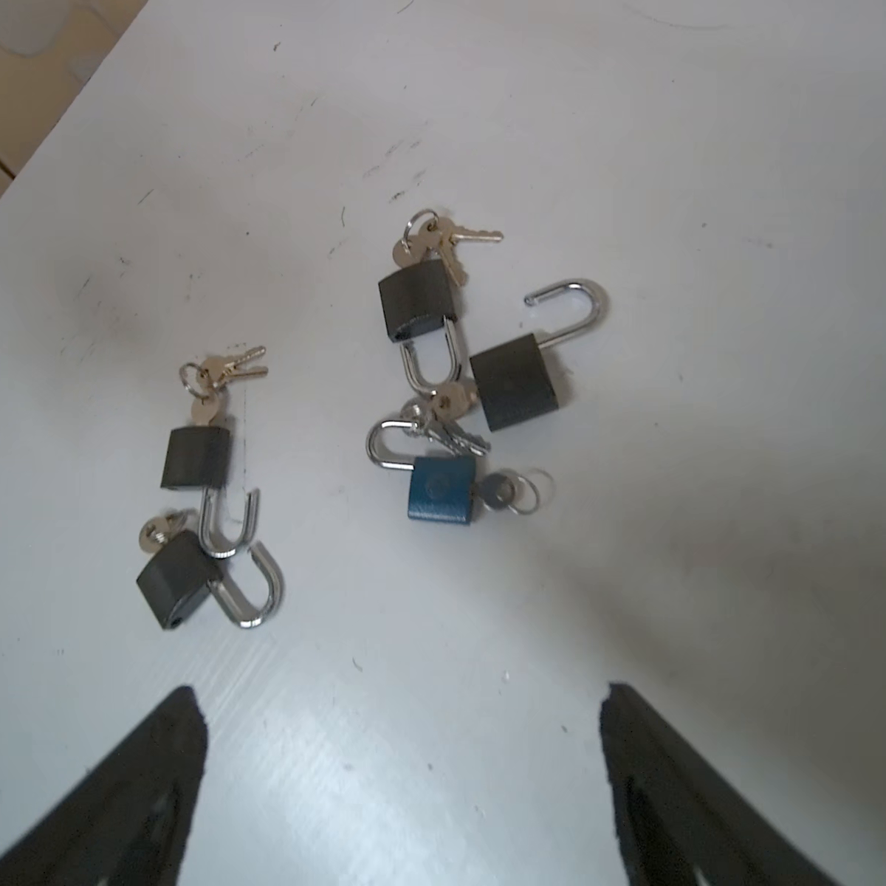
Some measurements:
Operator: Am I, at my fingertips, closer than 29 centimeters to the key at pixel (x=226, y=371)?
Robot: Yes
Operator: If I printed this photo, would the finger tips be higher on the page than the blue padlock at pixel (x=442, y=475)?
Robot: No
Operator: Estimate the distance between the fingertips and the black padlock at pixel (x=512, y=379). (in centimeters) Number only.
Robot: 13
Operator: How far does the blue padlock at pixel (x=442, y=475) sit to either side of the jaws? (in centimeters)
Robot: right: 2
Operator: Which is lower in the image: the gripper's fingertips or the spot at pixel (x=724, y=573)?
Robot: The gripper's fingertips
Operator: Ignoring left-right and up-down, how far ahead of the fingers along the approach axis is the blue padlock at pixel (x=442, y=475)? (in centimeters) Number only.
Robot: 11
